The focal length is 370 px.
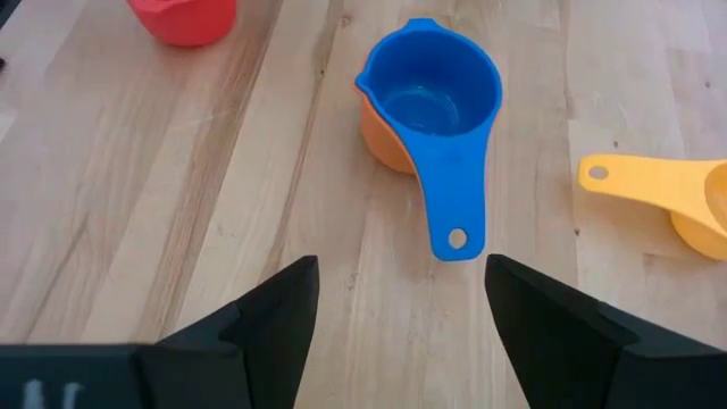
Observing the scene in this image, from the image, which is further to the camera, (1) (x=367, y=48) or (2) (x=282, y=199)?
(1) (x=367, y=48)

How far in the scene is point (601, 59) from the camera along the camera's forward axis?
0.301 metres

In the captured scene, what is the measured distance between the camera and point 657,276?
0.235 meters

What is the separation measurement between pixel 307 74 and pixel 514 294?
228 mm

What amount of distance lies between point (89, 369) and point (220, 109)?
24.0cm

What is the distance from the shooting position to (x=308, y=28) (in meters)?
0.283

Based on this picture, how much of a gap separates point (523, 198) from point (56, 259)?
0.940 feet

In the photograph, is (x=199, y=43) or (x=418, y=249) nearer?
(x=418, y=249)

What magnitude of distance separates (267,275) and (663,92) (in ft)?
1.104

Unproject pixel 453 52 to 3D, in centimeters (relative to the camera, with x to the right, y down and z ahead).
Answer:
(5.5, -9.5, 22.6)

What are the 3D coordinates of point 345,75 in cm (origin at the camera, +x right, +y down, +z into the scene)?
(-1.4, -9.7, 27.0)

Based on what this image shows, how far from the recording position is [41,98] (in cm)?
24.1

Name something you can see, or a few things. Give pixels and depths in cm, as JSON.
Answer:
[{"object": "orange cup", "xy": [375, 135], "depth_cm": 21.8}, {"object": "yellow cup", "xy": [671, 199], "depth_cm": 22.0}, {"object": "blue cup", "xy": [432, 97], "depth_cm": 25.2}]

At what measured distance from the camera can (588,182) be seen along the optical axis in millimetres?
234

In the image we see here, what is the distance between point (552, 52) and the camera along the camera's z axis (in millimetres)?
298

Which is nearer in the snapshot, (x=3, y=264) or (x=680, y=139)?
(x=3, y=264)

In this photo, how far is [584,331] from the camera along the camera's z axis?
0.210 ft

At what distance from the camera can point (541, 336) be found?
78 mm
